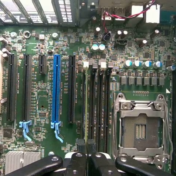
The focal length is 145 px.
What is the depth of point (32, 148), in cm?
19.8
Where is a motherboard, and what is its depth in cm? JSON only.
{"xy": [82, 44], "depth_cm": 20.2}
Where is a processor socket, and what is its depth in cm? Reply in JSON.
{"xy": [141, 126], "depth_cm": 19.6}
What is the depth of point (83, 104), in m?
0.198
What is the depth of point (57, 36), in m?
0.201
